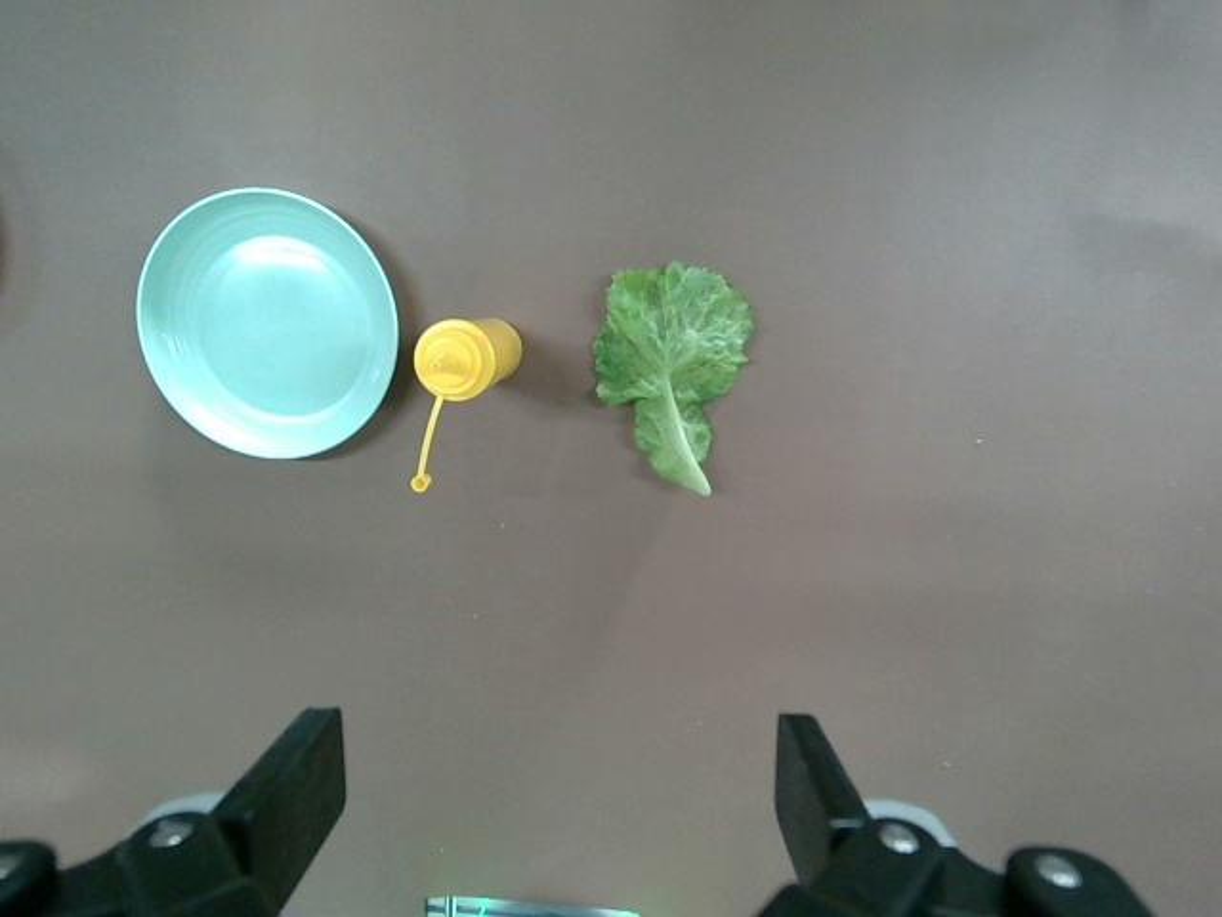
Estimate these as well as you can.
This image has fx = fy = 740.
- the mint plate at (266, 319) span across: 19.8 cm
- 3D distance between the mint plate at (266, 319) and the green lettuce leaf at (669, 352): 31.1 cm
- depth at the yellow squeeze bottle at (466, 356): 42.1 cm
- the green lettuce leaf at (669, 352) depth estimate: 54.8 cm
